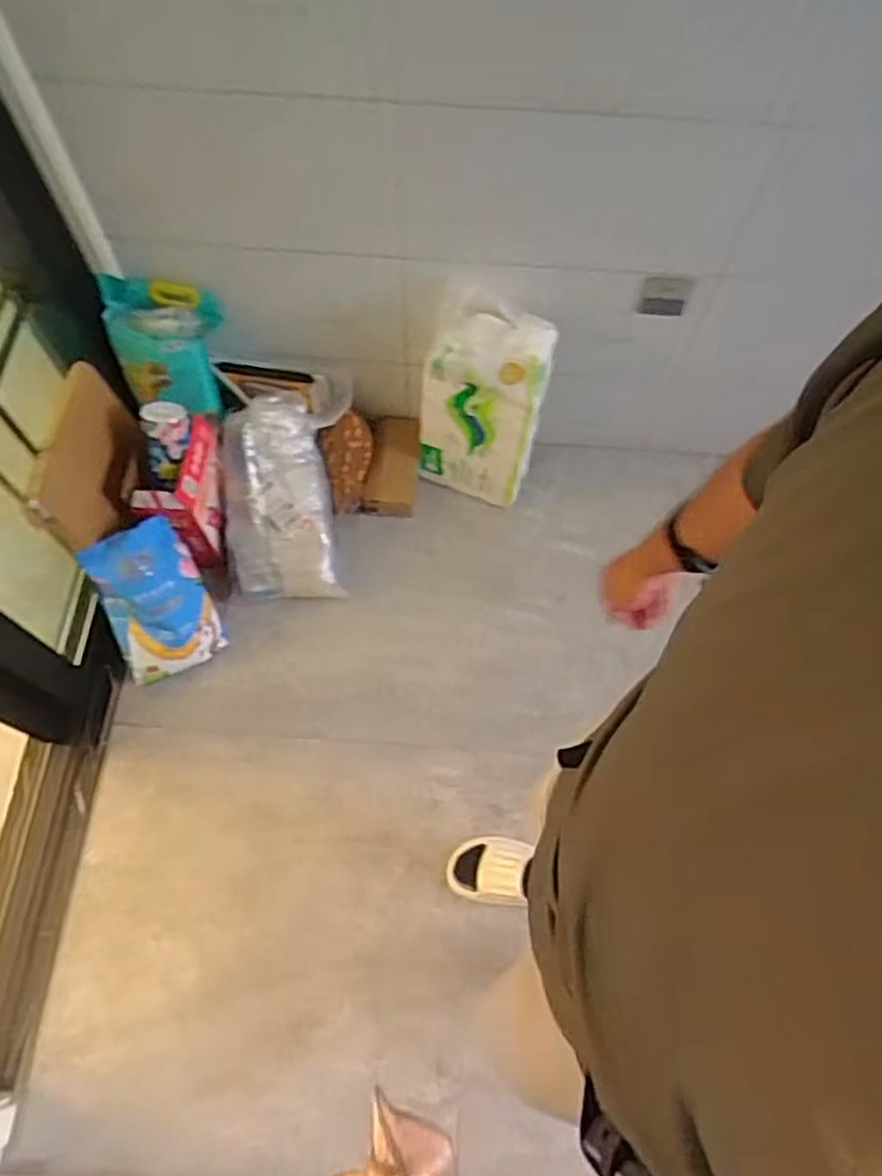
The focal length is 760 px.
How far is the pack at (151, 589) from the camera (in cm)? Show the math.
Edge pixels: (122, 530), (187, 671)
Actual span ≈ 33.1 cm
Span in pixels = √((187 − 122)² + (671 − 530)²) = 155 px
Distance = focal length × actual span / span in pixels = 760 × 33.1 / 155 = 162.3 cm
